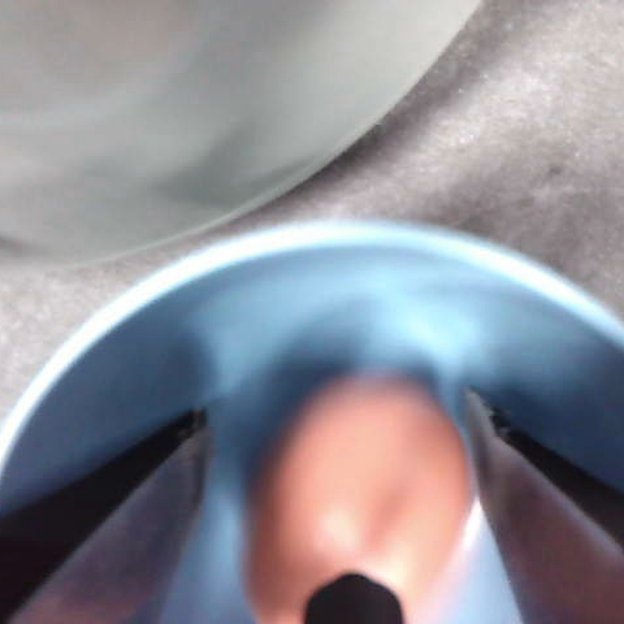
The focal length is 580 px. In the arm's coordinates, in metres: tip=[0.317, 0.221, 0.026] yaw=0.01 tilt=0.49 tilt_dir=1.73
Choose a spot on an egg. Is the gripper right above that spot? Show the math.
Egg: pixel (354, 499)
Going straight down, the gripper lands at: (344, 423)
Error right in the picture ≈ 0.004 m
Error up in the picture ≈ -0.013 m
Picture right, in the arm's axes = (cos(yaw), sin(yaw)) = (cos(0.01), sin(0.01)) = (1.000, 0.010)
Picture up, in the arm's axes = (-sin(yaw), cos(yaw)) = (-0.010, 1.000)
Move = error right * picture right + error up * picture up = 0.004 * (1.000, 0.010) + (-0.013) * (-0.010, 1.000) = (0.004, -0.013) m
New position = tip + move = (0.317, 0.221) + (0.004, -0.013) = (0.321, 0.208) m
Distance to move = sqrt(0.004^2 + (-0.013)^2) = 0.014 m
Lined up (within 0.02 m)? 0.014 < 0.02, so yes
